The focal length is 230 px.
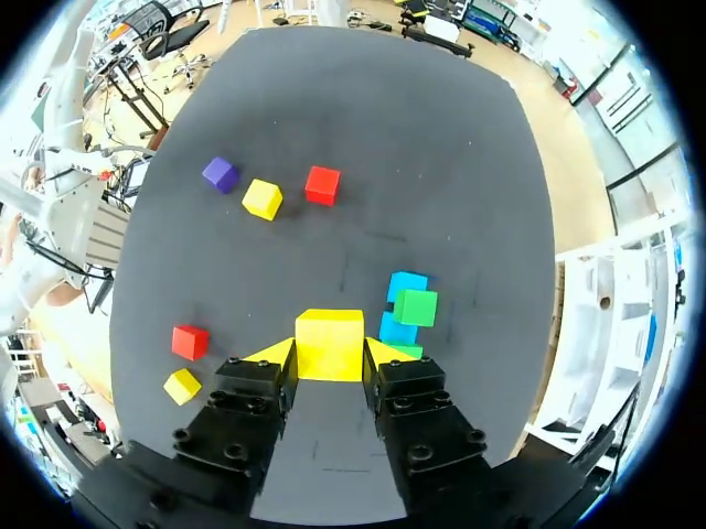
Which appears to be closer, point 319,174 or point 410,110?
point 319,174

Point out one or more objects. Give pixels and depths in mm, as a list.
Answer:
- yellow cube (330, 345): 99 mm
- green cubes (416, 306): 181 mm

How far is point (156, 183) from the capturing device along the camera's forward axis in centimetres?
25.6

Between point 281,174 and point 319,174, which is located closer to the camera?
point 319,174

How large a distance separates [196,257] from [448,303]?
0.974 feet

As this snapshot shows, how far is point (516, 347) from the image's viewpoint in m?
0.232

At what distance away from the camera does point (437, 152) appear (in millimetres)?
274

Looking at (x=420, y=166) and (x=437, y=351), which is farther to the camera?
(x=420, y=166)

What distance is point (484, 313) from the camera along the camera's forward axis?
0.786ft

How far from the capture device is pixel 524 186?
274 millimetres

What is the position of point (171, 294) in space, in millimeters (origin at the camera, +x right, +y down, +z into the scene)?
(-205, 47, 232)

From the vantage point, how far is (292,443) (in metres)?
0.207

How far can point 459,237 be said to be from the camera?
0.255 meters

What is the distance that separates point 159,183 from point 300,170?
8.59 inches

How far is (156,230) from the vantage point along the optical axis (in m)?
0.244

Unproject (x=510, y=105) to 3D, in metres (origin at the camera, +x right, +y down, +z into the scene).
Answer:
(0.364, -0.322, 0.310)

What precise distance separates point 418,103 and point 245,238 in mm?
320

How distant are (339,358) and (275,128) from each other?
0.964 feet
